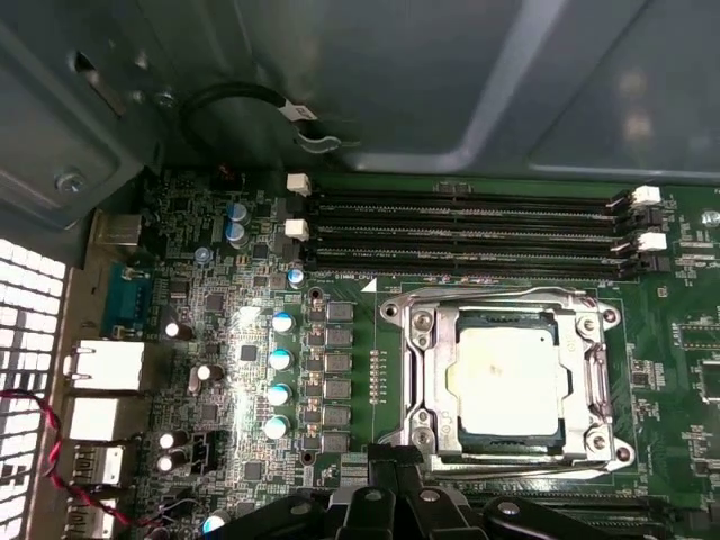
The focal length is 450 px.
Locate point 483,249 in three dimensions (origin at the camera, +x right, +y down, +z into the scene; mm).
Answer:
(54, -12, 194)

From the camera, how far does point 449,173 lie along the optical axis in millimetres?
205

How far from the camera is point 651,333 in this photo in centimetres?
18.9

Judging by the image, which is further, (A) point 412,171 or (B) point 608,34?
(A) point 412,171

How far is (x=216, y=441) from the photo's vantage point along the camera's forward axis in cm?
17.7

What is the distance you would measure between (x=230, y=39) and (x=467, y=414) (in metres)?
0.154

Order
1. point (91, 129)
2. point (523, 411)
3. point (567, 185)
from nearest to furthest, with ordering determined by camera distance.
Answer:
1. point (91, 129)
2. point (523, 411)
3. point (567, 185)

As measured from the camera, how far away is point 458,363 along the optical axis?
0.178m

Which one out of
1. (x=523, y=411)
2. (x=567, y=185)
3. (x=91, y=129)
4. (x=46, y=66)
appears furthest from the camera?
(x=567, y=185)

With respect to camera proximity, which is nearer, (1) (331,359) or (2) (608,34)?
(2) (608,34)

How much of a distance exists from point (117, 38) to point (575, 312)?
0.621ft

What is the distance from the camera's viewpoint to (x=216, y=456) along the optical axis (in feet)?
0.576

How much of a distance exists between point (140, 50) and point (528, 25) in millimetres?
112

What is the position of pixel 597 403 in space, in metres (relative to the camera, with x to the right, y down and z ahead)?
(0.096, 0.051, 0.177)

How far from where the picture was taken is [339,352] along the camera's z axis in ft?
0.597

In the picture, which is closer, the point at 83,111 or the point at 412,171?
the point at 83,111

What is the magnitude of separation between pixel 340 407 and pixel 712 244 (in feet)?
0.594

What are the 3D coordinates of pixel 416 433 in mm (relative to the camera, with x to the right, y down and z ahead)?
(23, 62, 174)

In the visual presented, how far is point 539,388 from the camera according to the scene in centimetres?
17.6

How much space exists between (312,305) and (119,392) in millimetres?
78

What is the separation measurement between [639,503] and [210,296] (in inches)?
7.50

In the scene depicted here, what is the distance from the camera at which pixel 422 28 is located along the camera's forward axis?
12.6cm

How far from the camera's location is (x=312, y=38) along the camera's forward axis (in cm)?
13.1
